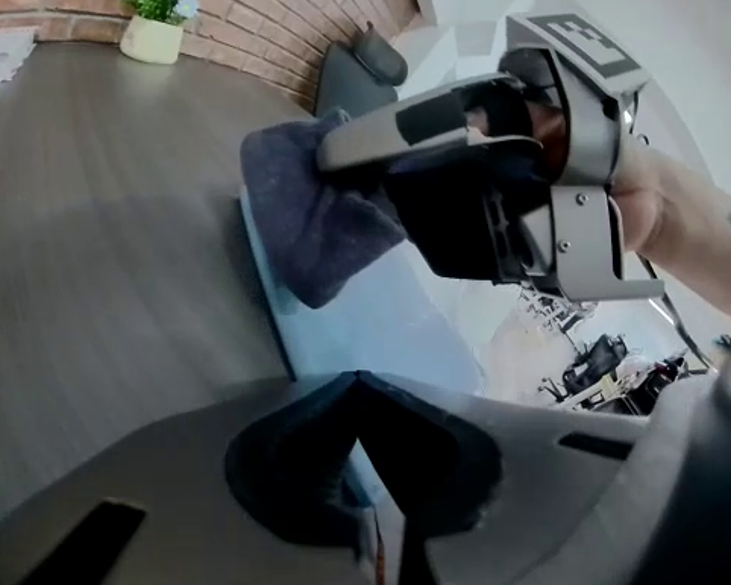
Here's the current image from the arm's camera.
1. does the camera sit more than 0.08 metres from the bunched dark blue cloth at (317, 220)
yes
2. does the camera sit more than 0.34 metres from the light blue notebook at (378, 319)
no
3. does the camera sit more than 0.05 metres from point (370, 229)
yes
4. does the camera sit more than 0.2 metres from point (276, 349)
no
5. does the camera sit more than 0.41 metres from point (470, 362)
no
